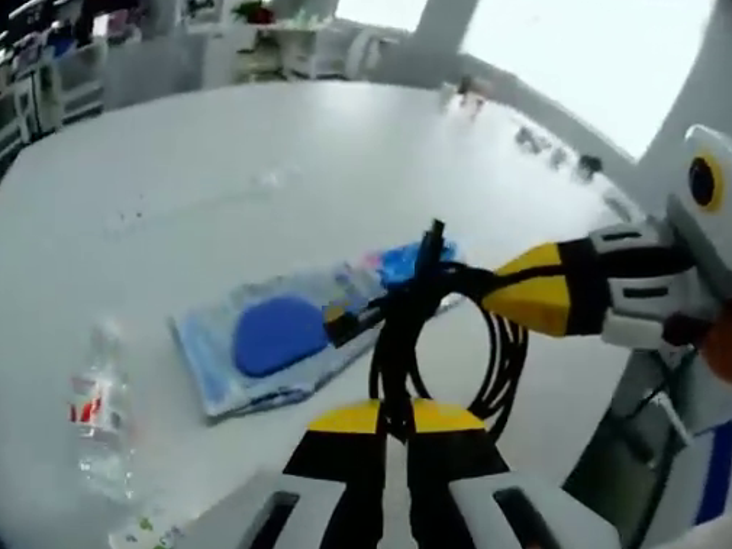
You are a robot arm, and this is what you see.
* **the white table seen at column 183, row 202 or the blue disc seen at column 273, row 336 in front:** The blue disc
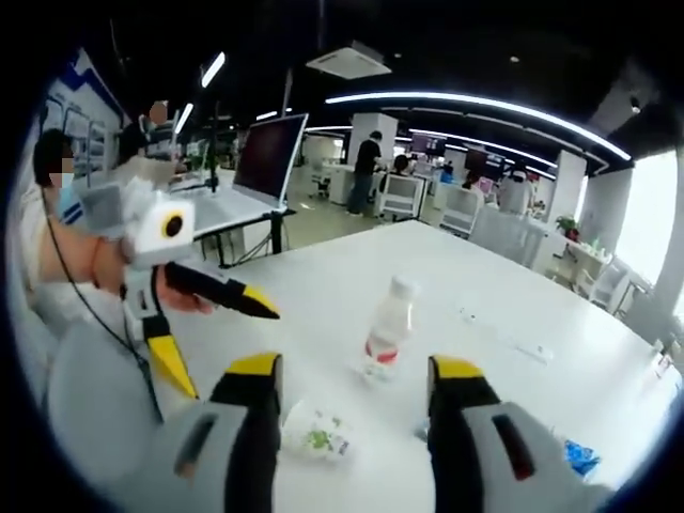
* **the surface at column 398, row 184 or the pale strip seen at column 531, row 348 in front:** The pale strip seen at column 531, row 348
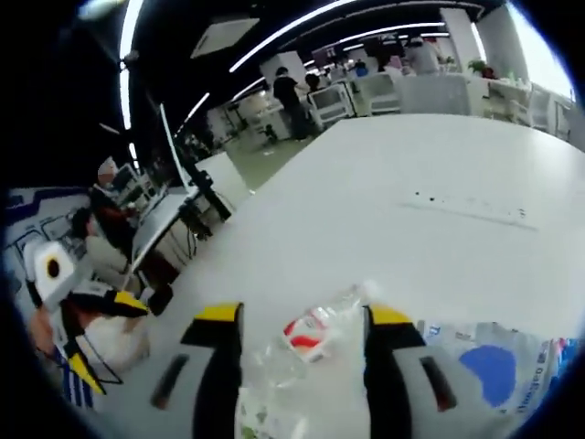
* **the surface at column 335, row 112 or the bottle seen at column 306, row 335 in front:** The bottle seen at column 306, row 335
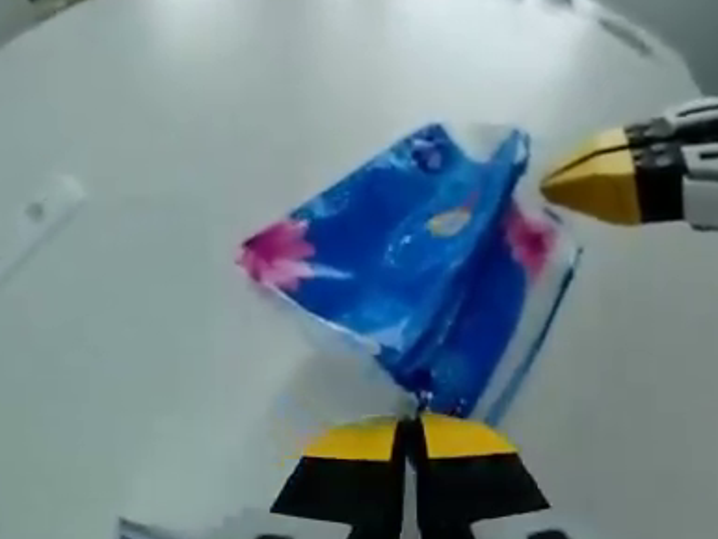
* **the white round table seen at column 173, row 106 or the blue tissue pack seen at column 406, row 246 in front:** The blue tissue pack
